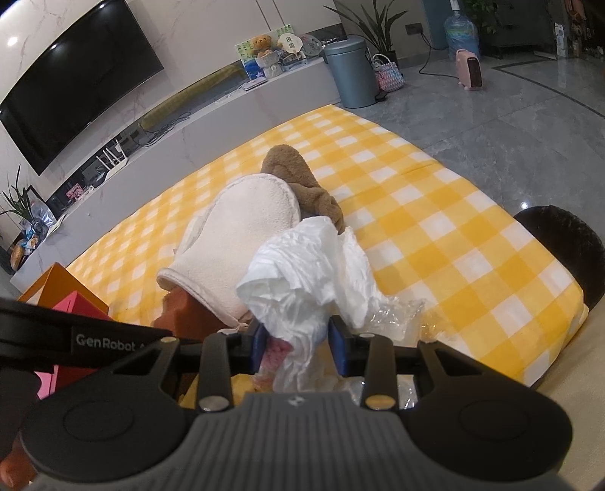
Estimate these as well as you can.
[request] How far back from the lens is the surface at (450,43) (inches)? Just the number.
[reply] 58.5
[request] From the camera's viewpoint, is the surface at (449,322) closer in than the surface at (82,189)?
[reply] Yes.
[request] Which is nearer in depth, the surface at (102,264) or the surface at (489,207)?
[reply] surface at (489,207)
[request] Looking at this photo, what's the depth of the surface at (489,210) (inches)? Just the number.
[reply] 9.5
[request] what is distance of the surface at (449,133) to the camera
In inches, please. Just the number.
[reply] 39.6
[request] Please give distance of the surface at (489,210) from the surface at (102,264). In inches, please. Just the number.
[reply] 25.8
